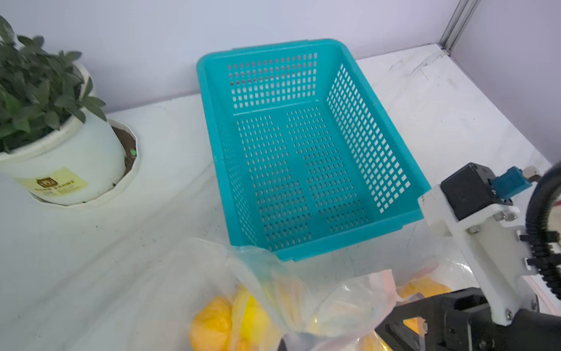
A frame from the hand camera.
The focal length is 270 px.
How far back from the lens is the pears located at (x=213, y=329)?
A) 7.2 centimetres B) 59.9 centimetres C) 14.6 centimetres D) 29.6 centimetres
D
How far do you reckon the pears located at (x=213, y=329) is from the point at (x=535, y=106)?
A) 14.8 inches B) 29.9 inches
B
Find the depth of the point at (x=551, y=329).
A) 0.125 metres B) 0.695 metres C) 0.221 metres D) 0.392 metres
A
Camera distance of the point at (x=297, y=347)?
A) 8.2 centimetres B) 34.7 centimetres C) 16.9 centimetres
A
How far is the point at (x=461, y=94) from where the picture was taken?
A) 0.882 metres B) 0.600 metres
B
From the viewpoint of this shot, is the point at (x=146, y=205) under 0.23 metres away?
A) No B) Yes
A
